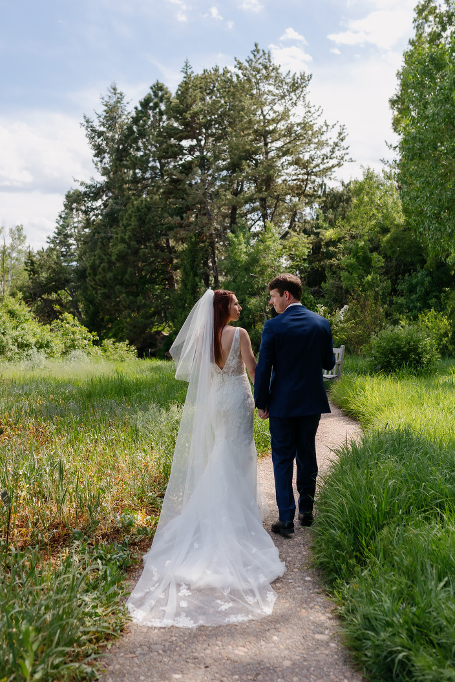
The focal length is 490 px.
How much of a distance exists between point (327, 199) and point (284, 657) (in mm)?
27002

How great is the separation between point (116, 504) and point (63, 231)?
146ft

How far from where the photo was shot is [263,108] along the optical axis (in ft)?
83.7

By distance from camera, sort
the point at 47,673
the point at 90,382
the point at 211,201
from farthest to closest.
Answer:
the point at 211,201 → the point at 90,382 → the point at 47,673

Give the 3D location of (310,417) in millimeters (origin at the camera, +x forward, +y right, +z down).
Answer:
(4188, 717, 659)

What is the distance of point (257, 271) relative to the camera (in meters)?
22.7

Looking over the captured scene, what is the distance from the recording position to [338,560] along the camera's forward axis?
339 cm

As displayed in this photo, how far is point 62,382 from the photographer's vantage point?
1121 cm

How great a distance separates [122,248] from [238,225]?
8.50 meters

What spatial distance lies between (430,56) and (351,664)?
16399 mm

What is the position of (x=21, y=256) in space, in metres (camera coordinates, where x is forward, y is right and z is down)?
(47.45, -20.11, -8.23)

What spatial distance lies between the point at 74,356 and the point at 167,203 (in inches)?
544

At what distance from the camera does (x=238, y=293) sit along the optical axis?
907 inches

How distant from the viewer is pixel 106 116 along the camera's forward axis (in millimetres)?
36180

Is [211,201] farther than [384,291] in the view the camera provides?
Yes

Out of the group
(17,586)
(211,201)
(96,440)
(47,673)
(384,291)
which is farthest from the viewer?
(211,201)

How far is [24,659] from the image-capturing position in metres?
2.24

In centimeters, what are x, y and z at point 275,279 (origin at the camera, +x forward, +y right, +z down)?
(438, 43, -55)

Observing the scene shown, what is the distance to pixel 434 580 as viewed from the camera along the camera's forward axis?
2597 mm

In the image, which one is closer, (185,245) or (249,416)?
(249,416)

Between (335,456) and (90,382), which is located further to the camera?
(90,382)

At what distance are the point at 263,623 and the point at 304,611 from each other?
12.0 inches

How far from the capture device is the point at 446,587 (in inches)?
103
